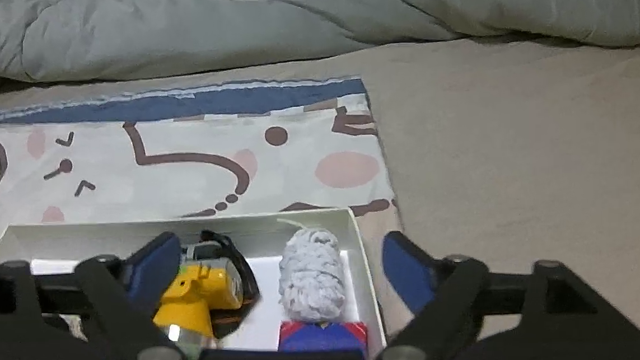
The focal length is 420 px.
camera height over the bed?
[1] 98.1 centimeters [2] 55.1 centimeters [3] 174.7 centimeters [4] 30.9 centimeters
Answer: [4]
